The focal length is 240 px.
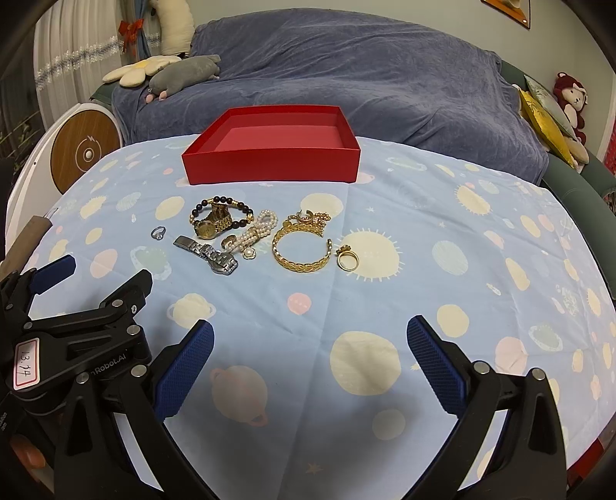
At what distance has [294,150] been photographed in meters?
0.272

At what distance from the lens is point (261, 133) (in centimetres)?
42.9

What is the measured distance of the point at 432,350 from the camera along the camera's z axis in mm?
81

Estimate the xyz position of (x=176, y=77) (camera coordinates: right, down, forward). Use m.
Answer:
(-0.661, -0.864, 0.819)

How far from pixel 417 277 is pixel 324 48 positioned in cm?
126.5

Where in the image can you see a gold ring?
(347, 260)

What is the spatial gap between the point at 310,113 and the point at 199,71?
99.8 centimetres

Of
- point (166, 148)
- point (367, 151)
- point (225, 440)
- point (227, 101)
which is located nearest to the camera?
point (225, 440)

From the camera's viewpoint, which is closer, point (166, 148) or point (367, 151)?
point (367, 151)

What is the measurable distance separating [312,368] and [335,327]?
38 millimetres

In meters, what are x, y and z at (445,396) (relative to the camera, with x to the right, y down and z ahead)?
(0.051, 0.054, 0.064)

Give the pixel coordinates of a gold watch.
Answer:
(211, 227)

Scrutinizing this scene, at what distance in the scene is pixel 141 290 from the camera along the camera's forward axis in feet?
0.388

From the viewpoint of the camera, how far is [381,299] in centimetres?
19.1

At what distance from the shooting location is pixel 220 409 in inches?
4.96

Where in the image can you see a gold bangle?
(302, 250)

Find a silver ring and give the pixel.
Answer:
(158,233)

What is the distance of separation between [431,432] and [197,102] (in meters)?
1.166

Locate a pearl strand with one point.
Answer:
(258, 231)

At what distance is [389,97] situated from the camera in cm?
74.3

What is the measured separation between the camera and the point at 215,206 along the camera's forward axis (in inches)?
10.19

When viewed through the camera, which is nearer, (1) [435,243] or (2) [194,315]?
(2) [194,315]

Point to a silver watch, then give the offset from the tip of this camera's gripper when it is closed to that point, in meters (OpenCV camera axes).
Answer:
(206,254), offset (-0.098, -0.032, 0.082)
